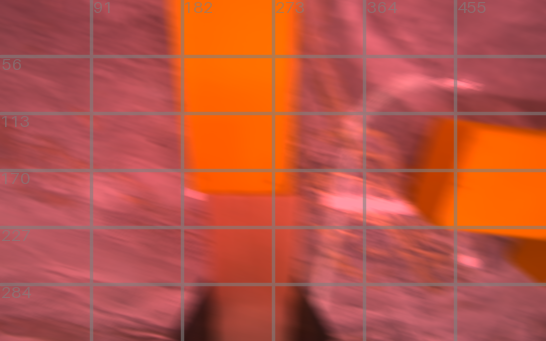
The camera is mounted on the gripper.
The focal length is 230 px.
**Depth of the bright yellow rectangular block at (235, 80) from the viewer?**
57 millimetres

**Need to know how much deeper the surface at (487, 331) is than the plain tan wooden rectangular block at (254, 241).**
40 millimetres

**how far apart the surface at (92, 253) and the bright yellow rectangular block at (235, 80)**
92 millimetres

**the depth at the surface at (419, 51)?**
72 millimetres

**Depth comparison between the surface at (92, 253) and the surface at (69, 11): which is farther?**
The surface at (92, 253)

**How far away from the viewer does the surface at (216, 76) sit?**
57 millimetres

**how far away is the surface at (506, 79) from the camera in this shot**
76 millimetres

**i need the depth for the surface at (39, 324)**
105 millimetres

